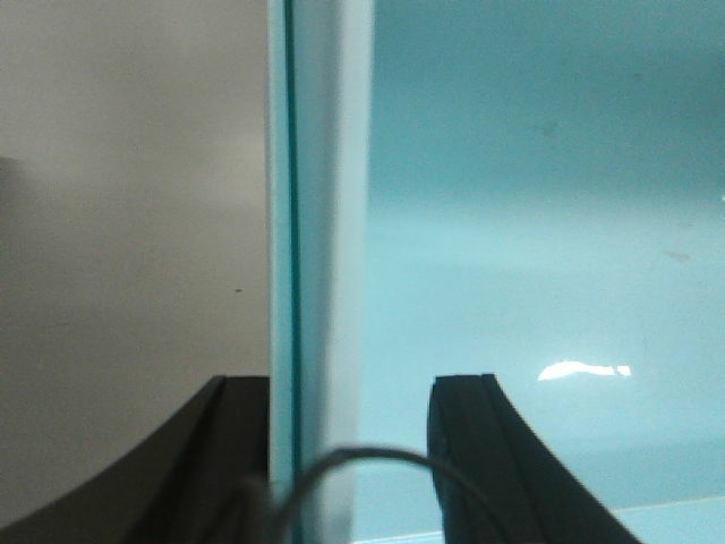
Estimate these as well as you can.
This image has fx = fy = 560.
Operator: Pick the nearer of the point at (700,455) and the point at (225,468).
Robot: That's the point at (225,468).
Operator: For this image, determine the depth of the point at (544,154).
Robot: Roughly 0.202 m from the viewpoint.
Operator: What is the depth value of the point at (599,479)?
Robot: Approximately 0.210 m.
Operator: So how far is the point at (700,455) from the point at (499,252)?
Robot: About 0.114 m, straight-line.
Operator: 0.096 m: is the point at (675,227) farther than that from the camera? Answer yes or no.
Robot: Yes.
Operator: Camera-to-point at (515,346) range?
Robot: Depth: 0.206 m.
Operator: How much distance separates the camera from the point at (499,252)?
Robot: Around 0.202 m.
